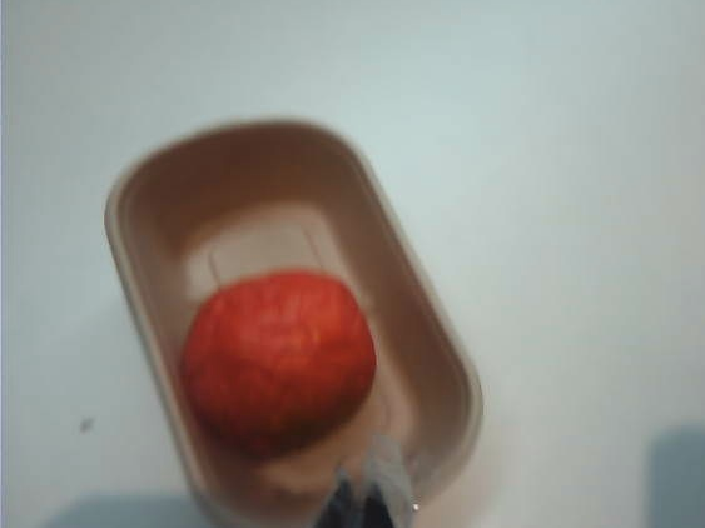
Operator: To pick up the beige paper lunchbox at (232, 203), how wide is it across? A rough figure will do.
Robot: Approximately 11 centimetres.
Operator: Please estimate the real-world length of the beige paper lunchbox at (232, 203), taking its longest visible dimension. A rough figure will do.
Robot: 16 centimetres or so.
